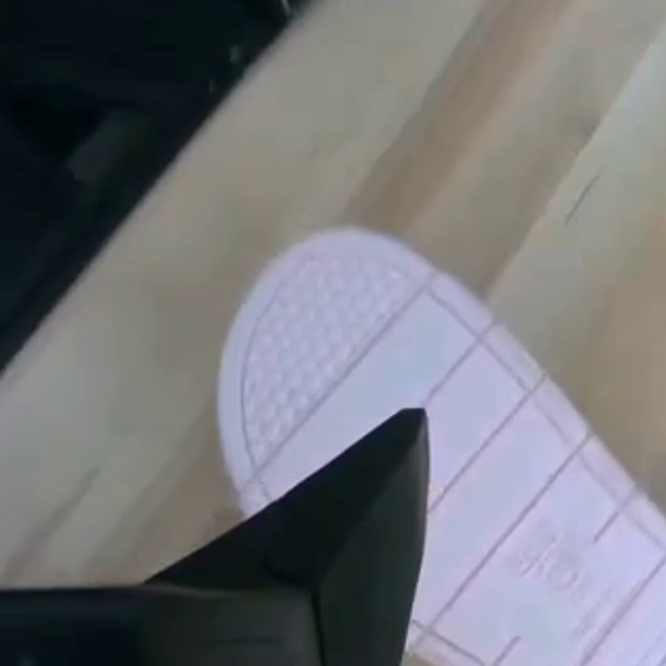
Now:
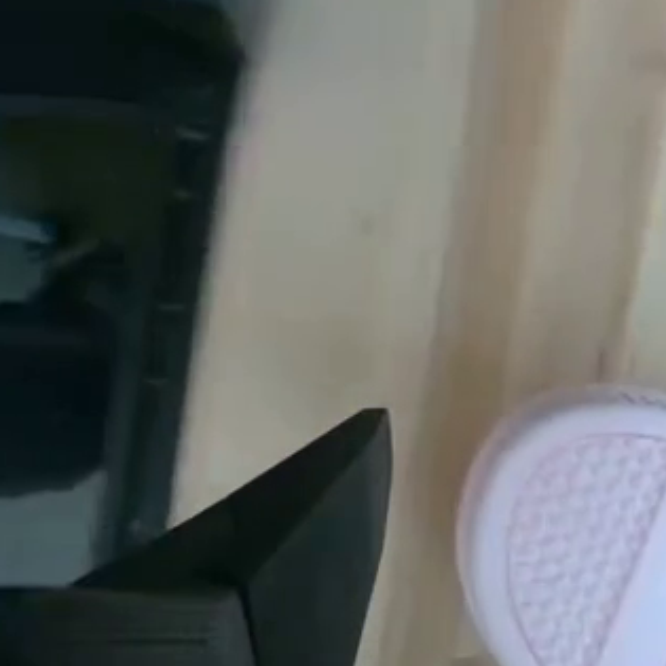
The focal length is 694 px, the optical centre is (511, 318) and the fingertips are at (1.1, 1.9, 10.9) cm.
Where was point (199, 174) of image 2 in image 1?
[223, 79]
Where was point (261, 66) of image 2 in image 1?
[295, 34]
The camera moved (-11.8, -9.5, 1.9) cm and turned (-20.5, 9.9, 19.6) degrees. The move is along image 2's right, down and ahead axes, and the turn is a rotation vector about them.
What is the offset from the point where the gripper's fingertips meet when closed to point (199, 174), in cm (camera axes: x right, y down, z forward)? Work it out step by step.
In image 1: (223, 79)
Lens distortion: small
With the camera's turn undone = (223, 79) rotated by (20.5, -9.9, -19.6) degrees = (-146, -114)
Parallax in x = -146 - 199 = -345 px
Pixels from centre = -146 - 511 = -657 px
Depth = (focal length * move right - pixels from centre * move ahead) / parallax = (694 * (-11.8) - (-657) * 1.9) / (-345) = (-8189.2 - (-1248.3)) / (-345) = -6940.9 / (-345) = 20.1 cm
Right of the camera = (x - centre x) * depth / focal length = (199 - 511) * 20.1 / 694 = -9.0 cm
Down from the camera = (y - centre y) * depth / focal length = (174 - 318) * 20.1 / 694 = -4.2 cm
Offset = (right, down, depth) - fingertips = (-9.0, -4.2, 20.1) - (1.1, 1.9, 10.9) = (-10.1, -6.1, 9.2) cm
Between the fingers? no
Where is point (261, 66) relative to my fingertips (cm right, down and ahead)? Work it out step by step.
In image 1: (295, 34)
Lens distortion: small
With the camera's turn undone = (295, 34) rotated by (20.5, -9.9, -19.6) degrees = (-86, -210)
Parallax in x = -86 - 261 = -347 px
Pixels from centre = -86 - 511 = -597 px
Depth = (focal length * move right - pixels from centre * move ahead) / parallax = (694 * (-11.8) - (-597) * 1.9) / (-347) = (-8189.2 - (-1134.3)) / (-347) = -7054.9 / (-347) = 20.3 cm
Right of the camera = (x - centre x) * depth / focal length = (261 - 511) * 20.3 / 694 = -7.3 cm
Down from the camera = (y - centre y) * depth / focal length = (66 - 318) * 20.3 / 694 = -7.4 cm
Offset = (right, down, depth) - fingertips = (-7.3, -7.4, 20.3) - (1.1, 1.9, 10.9) = (-8.4, -9.3, 9.4) cm
Between the fingers? no
